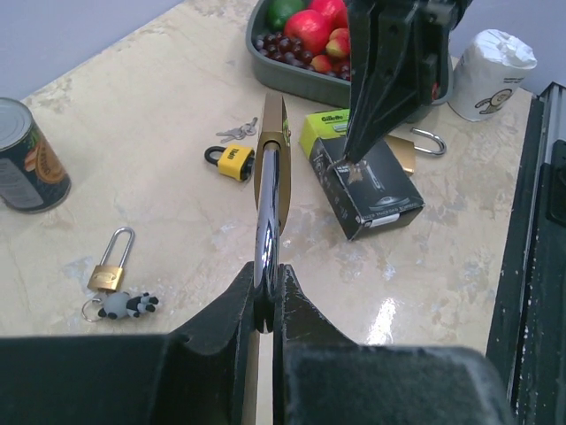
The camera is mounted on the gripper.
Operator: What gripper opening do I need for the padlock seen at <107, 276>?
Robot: 1.1 inches
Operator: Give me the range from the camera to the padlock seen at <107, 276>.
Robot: 14.4 inches
